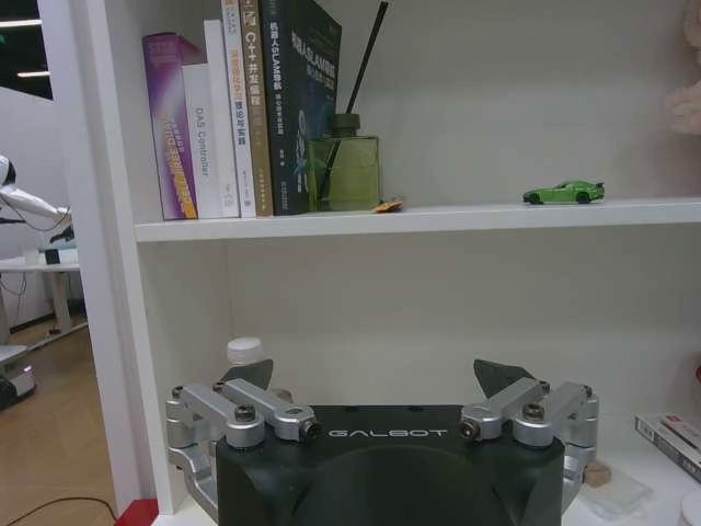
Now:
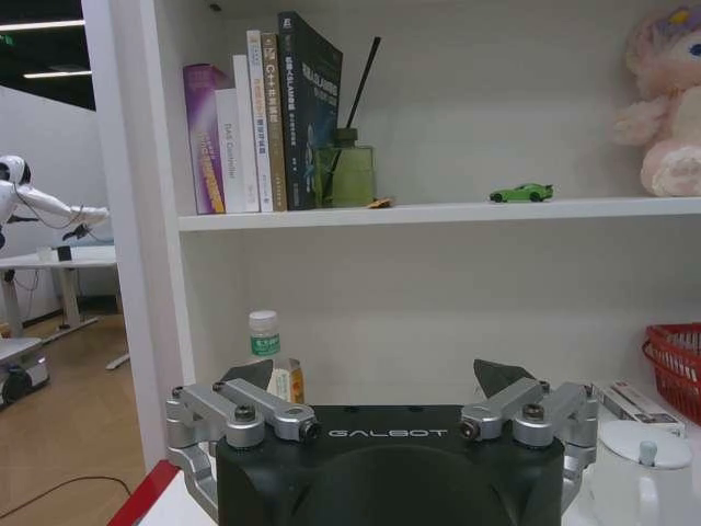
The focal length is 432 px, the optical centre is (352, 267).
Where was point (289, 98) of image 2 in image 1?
[275, 74]
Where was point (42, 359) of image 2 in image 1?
[27, 368]
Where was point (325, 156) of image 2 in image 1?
[321, 148]
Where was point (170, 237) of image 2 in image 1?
[125, 249]
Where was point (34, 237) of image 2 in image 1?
[21, 239]
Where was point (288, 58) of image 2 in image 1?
[273, 24]
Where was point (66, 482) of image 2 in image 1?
[46, 504]
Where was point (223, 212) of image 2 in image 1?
[196, 217]
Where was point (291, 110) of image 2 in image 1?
[278, 89]
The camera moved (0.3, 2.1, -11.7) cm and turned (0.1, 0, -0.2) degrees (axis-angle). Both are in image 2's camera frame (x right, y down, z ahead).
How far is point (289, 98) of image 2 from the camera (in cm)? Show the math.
In image 1: (275, 74)
Lens distortion: small
Corrected for the turn = (275, 74) rotated by (-0.1, 0, 0.2) degrees = (276, 75)
Shift in y = 75 - 98 = -23 px
Pixels from centre = 75 - 267 = -192 px
Depth = (focal length × move down - pixels from centre × move ahead) / shift = (432 × 2.1 - (-192) × (-11.7)) / (-23) = (907.2 - 2246.4) / (-23) = -1339.2 / (-23) = 58.2 cm
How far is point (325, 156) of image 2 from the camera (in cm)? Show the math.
In image 1: (321, 148)
Lens distortion: small
Corrected for the turn = (321, 148) rotated by (-0.1, 0, 0.2) degrees = (321, 149)
Shift in y = 149 - 156 = -7 px, too small to triangulate
Depth by eye ≈ 64.9 cm
